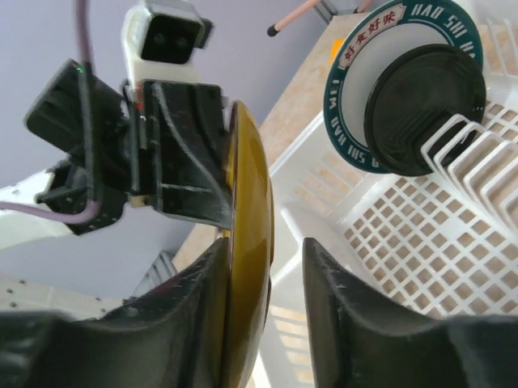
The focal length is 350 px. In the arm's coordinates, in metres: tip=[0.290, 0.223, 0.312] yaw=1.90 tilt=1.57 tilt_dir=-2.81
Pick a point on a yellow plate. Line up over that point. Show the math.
Yellow plate: pixel (252, 234)
Where the gripper would land: (477, 370)
Error right in the picture ≈ 0.006 m (measured parallel to the ground, though from here the point appears left of the landing spot)
Error up in the picture ≈ -0.006 m (measured parallel to the ground, though from here the point appears above the landing spot)
Picture right, in the arm's axes = (cos(yaw), sin(yaw)) = (cos(1.90), sin(1.90)) = (-0.323, 0.946)
Picture up, in the arm's axes = (-sin(yaw), cos(yaw)) = (-0.946, -0.323)
Move = error right × picture right + error up × picture up = 0.006 × (-0.323, 0.946) + (-0.006) × (-0.946, -0.323) = (0.004, 0.008) m
Goal = tip + move = (0.290, 0.223) + (0.004, 0.008) = (0.294, 0.231) m
Distance to move = √(0.004² + 0.008²) = 0.009 m
Lined up before moving (within 0.02 m)? 0.009 < 0.02, so yes
